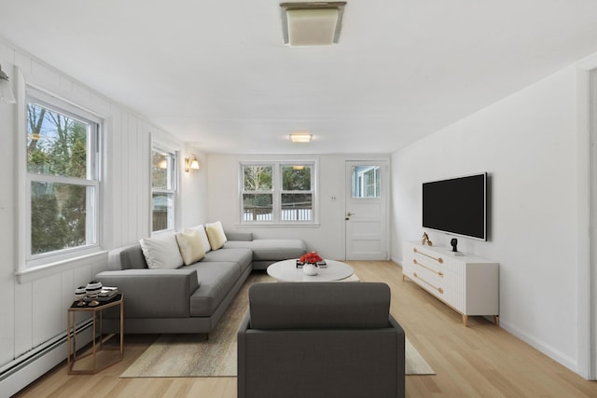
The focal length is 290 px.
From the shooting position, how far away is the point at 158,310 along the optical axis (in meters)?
2.51

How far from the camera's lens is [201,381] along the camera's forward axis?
2059mm

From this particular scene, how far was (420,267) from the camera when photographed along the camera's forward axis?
3.94 meters

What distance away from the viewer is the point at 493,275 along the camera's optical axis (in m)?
2.92

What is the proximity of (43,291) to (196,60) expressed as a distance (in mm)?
2005

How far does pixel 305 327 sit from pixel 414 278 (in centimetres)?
297

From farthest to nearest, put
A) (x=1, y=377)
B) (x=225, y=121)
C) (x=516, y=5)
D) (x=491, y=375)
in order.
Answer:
(x=225, y=121) → (x=491, y=375) → (x=1, y=377) → (x=516, y=5)

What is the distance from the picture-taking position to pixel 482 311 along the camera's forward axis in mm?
2922

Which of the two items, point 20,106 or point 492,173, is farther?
point 492,173

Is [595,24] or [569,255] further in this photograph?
[569,255]

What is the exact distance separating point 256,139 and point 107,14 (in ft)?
10.2

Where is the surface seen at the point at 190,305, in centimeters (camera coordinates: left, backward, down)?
(93, -254, 92)

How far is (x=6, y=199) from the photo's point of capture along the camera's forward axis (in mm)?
1895

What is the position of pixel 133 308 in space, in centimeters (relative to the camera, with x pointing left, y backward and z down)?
(140, -251, 93)

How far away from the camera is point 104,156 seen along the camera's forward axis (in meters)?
2.87

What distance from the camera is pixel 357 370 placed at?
1582 mm

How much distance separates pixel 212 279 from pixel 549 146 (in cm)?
320

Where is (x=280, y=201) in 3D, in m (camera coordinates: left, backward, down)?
(0.39, -6.25, 0.06)

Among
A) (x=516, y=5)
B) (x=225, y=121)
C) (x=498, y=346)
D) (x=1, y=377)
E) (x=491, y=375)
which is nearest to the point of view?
(x=516, y=5)

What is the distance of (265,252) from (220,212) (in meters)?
1.72

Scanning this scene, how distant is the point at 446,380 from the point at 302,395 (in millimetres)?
1138

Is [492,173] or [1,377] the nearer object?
[1,377]

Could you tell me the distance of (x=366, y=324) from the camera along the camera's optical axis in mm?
1614
